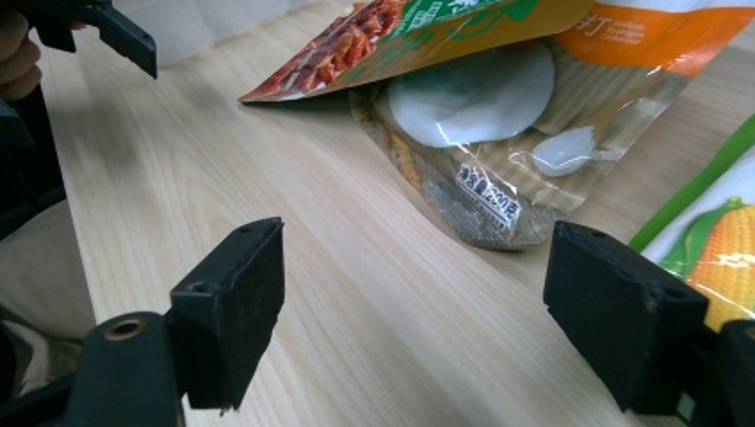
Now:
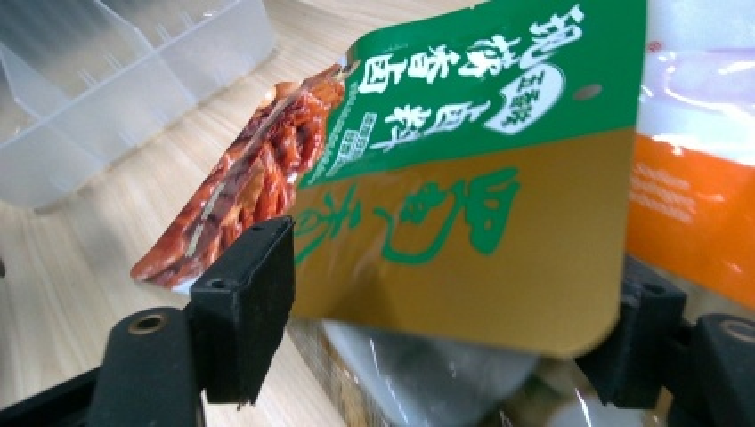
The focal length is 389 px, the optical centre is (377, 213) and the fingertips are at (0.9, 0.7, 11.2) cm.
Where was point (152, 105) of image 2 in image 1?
[249, 10]
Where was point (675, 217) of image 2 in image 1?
[631, 43]
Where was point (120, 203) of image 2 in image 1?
[223, 67]
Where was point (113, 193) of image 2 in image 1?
[217, 61]
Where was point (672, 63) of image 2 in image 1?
out of view
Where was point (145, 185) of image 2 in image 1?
[244, 57]
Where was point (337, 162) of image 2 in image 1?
[410, 29]
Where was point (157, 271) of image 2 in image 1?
[261, 97]
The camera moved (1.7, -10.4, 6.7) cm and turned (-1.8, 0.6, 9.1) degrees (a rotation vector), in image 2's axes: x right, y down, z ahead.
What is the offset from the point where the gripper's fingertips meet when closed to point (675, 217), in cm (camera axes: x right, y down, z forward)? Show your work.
Match in image 1: (631, 43)
Lens distortion: small
Corrected for the turn = (631, 43) rotated by (1.8, -0.6, -9.1) degrees = (598, -9)
Shift in y = -9 - 217 = -226 px
Pixels from centre = -9 - 213 = -222 px
Depth = (focal length * move down - pixels from centre * move ahead) / shift = (389 * (-10.4) - (-222) * 6.7) / (-226) = (-4045.6 - (-1487.4)) / (-226) = -2558.2 / (-226) = 11.3 cm
Right of the camera = (x - centre x) * depth / focal length = (675 - 377) * 11.3 / 389 = 8.7 cm
Down from the camera = (y - centre y) * depth / focal length = (217 - 213) * 11.3 / 389 = 0.1 cm
Offset = (right, down, depth) - fingertips = (8.7, 0.1, 11.3) - (0.9, 0.7, 11.2) = (7.8, -0.6, 0.1) cm
Would the fingertips close on that exact spot? no
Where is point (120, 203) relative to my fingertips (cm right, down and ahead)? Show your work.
Match in image 1: (223, 67)
Lens distortion: small
Corrected for the turn = (223, 67) rotated by (1.8, -0.6, -9.1) degrees = (194, 79)
Shift in y = 79 - 203 = -124 px
Pixels from centre = 79 - 213 = -134 px
Depth = (focal length * move down - pixels from centre * move ahead) / shift = (389 * (-10.4) - (-134) * 6.7) / (-124) = (-4045.6 - (-897.8)) / (-124) = -3147.8 / (-124) = 25.4 cm
Right of the camera: about -17.0 cm
Down from the camera: about -0.6 cm
Offset = (right, down, depth) - fingertips = (-17.0, -0.6, 25.4) - (0.9, 0.7, 11.2) = (-17.9, -1.3, 14.2) cm
Would the fingertips close on that exact spot? no
